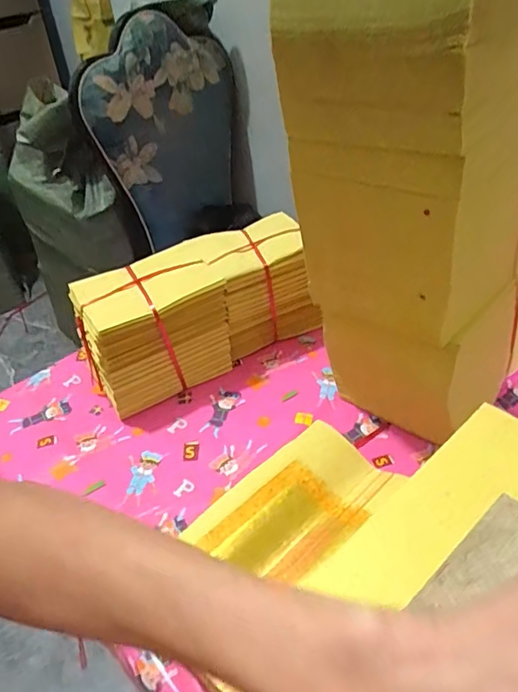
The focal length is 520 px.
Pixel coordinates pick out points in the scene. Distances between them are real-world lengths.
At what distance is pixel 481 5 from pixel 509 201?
18.2 centimetres

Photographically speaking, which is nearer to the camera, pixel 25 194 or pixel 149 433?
pixel 149 433

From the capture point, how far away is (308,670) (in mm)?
185

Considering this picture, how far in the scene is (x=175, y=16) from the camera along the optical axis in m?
1.12

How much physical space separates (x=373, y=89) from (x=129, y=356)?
384mm

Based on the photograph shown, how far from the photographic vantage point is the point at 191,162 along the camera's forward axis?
4.338ft

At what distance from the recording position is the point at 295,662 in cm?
18.7

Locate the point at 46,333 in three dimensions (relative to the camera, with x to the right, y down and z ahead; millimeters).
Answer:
(-806, -48, 1986)

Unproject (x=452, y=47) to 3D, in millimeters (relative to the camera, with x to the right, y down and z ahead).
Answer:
(115, -177, 312)

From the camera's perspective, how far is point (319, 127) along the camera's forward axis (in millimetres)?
419

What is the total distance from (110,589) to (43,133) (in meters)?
1.44

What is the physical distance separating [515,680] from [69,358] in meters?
0.68

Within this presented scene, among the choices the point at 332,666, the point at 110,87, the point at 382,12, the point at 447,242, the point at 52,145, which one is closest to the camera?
the point at 332,666

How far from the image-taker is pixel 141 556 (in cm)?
22.8

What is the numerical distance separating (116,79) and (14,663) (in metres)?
1.28

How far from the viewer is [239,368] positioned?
712 millimetres

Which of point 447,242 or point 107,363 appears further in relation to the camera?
point 107,363

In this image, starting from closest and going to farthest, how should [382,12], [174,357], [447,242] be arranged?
[382,12]
[447,242]
[174,357]

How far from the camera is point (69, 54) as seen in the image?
87.64 inches

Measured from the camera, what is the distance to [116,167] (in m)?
1.20

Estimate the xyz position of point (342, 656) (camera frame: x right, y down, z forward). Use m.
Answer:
(0.029, 0.108, 0.184)

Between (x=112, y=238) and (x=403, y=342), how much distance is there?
1.06m

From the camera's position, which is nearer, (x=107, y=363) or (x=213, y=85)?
(x=107, y=363)
